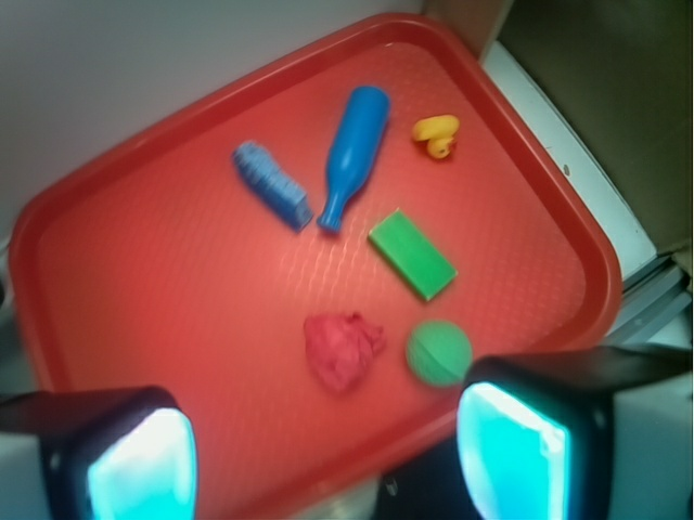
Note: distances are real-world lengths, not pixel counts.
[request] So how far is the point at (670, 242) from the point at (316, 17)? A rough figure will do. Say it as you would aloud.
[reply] Thirty-three centimetres.
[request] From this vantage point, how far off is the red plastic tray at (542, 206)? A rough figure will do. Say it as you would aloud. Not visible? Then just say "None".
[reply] Twenty-seven centimetres.
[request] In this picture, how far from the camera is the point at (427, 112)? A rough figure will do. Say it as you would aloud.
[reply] Twenty-nine centimetres.
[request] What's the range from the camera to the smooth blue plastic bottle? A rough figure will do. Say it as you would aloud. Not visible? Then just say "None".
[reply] Twenty-six centimetres.
